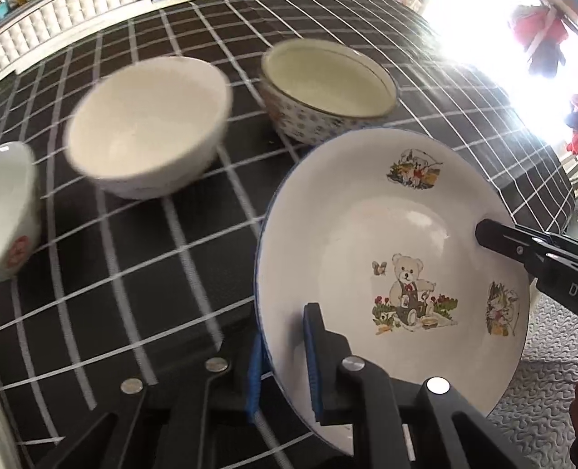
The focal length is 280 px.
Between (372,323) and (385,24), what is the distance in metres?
0.478

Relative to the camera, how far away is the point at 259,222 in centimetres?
18.1

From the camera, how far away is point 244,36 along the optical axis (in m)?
0.270

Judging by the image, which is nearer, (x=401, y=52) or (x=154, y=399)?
(x=154, y=399)

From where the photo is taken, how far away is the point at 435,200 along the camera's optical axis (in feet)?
0.516

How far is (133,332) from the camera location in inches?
5.59

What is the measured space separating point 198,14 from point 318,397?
441 millimetres

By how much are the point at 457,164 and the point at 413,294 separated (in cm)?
8.5

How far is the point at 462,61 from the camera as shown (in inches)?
14.06

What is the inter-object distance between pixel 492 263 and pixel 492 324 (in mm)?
40

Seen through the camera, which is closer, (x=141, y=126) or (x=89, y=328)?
(x=89, y=328)

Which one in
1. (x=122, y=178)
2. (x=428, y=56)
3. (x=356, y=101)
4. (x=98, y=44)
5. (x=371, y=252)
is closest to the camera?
(x=122, y=178)

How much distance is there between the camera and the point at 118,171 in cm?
16.6

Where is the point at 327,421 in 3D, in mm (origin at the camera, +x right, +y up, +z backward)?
(11, -51, -63)

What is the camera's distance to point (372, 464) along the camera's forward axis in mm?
39

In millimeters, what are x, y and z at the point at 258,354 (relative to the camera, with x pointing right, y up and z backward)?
(-10, -38, -83)

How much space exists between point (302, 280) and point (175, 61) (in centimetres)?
17.2

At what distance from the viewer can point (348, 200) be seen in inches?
5.59

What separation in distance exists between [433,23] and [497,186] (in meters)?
0.464

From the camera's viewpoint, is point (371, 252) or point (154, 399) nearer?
point (154, 399)

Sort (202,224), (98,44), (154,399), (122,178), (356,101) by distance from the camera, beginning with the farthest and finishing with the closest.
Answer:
(98,44), (356,101), (202,224), (122,178), (154,399)

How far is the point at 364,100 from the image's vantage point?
19.6cm

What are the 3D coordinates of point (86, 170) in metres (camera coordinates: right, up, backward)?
(-0.108, 0.035, -0.117)
